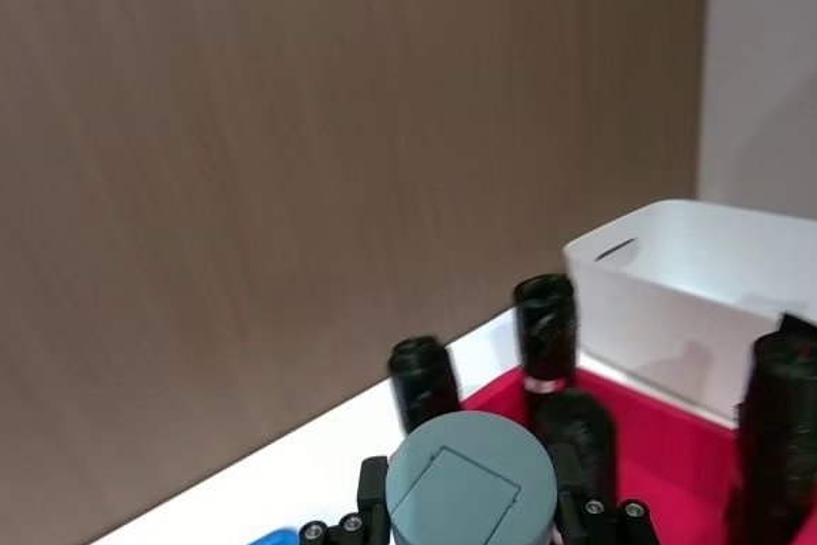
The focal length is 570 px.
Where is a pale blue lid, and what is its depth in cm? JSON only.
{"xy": [462, 504], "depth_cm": 16.1}
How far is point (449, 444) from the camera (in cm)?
17.2
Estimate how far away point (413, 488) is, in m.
0.165
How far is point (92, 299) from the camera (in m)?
0.416
